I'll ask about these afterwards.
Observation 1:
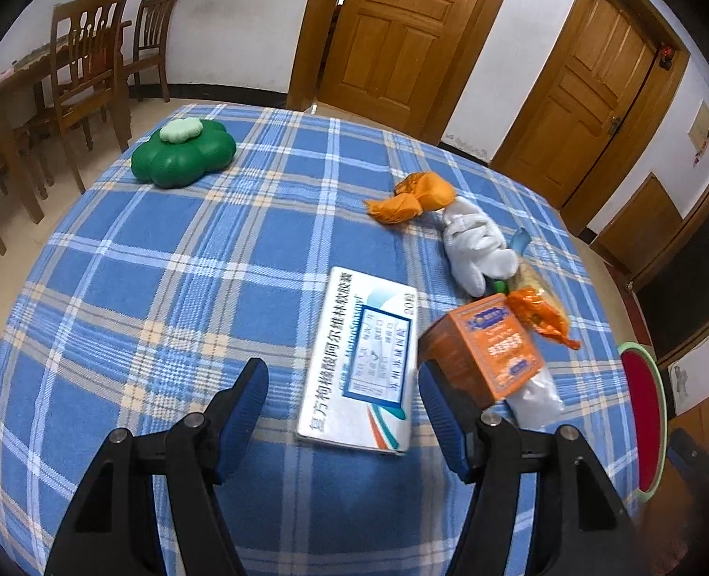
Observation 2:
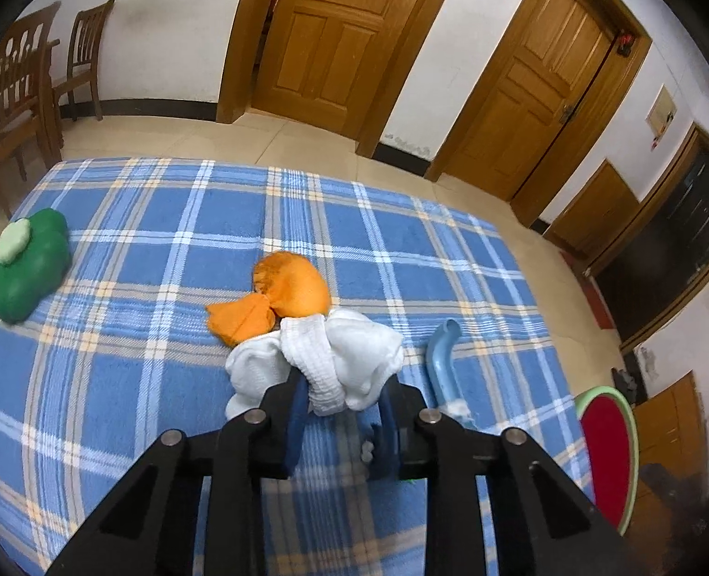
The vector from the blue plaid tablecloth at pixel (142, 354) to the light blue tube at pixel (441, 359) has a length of 18cm.
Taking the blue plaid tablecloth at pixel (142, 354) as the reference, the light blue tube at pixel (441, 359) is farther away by 5cm.
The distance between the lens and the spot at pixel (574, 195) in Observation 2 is 161cm.
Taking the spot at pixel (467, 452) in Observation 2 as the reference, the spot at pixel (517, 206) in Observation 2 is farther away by 188cm.
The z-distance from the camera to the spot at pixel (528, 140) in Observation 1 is 151cm.
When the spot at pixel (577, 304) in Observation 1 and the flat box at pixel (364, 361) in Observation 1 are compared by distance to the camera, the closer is the flat box at pixel (364, 361) in Observation 1.
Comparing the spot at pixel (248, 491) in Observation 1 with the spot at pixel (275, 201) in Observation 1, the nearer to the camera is the spot at pixel (248, 491) in Observation 1.
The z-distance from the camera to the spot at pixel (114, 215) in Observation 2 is 16cm.
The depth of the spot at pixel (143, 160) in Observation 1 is 17cm.
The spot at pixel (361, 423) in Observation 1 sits 11cm from the camera.
